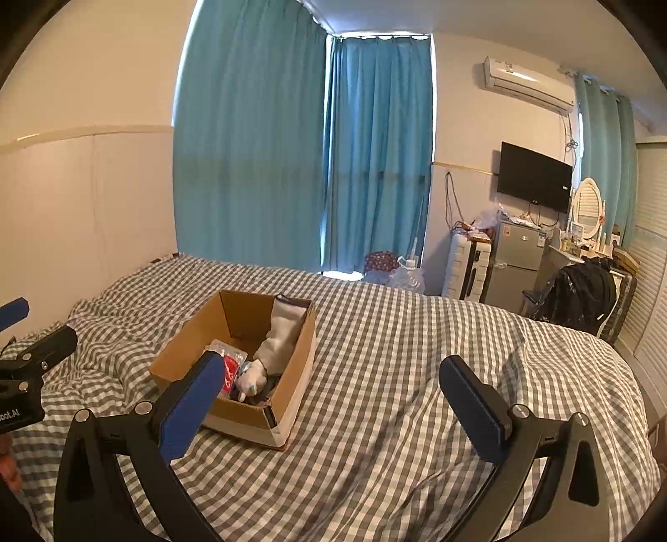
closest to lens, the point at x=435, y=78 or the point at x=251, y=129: The point at x=251, y=129.
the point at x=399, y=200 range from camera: 214 cm.
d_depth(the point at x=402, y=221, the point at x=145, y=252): 149 cm.
